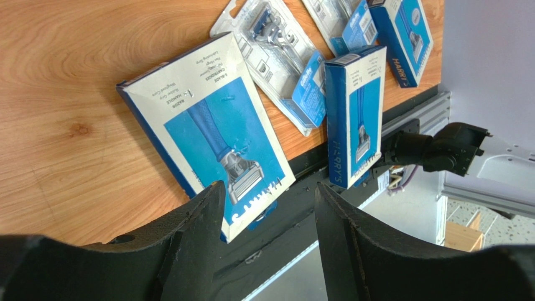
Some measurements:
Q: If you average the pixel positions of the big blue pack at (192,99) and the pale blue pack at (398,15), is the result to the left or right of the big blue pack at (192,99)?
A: right
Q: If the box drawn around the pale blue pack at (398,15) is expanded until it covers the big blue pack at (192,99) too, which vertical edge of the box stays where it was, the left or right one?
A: right
